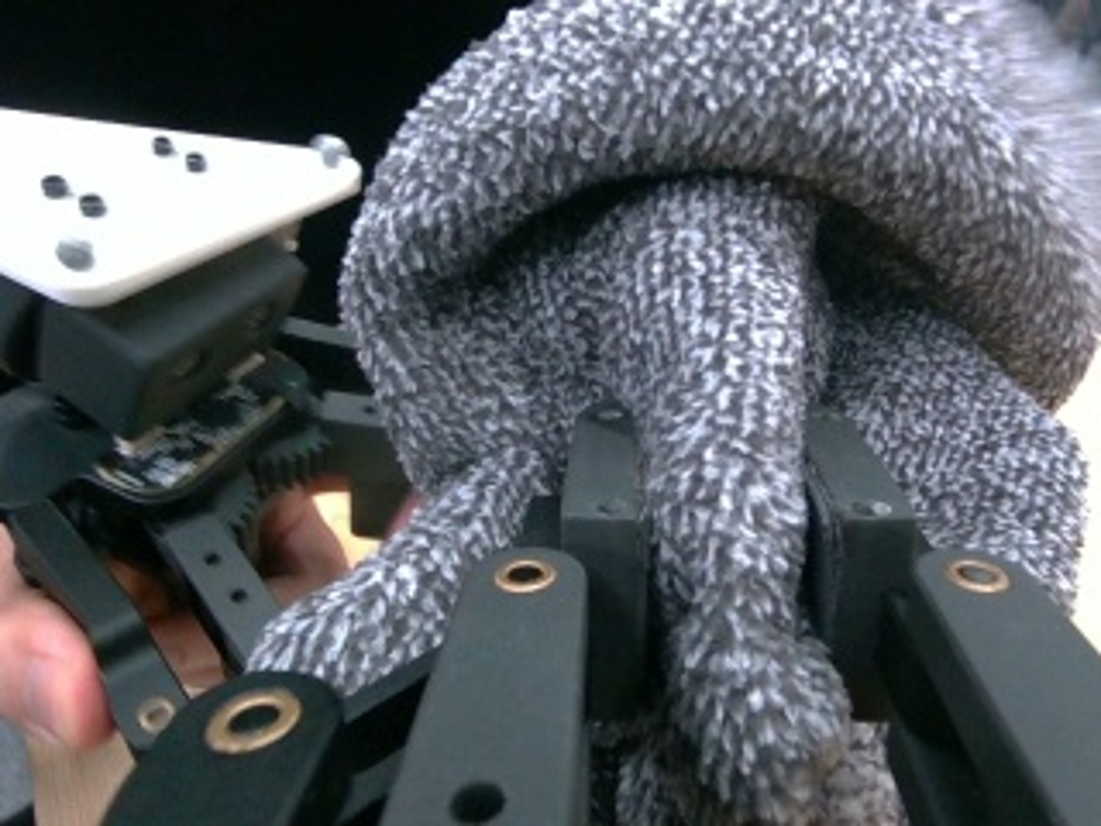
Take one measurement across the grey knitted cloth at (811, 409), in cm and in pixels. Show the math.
Actual size ≈ 9.2 cm
Edge pixels: (355, 333), (1075, 453)
Size in pixels = √((1075 - 355)² + (453 - 333)²) = 730 px
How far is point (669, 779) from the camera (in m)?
0.075
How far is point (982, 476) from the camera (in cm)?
9.4
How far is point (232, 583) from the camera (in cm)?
14.7
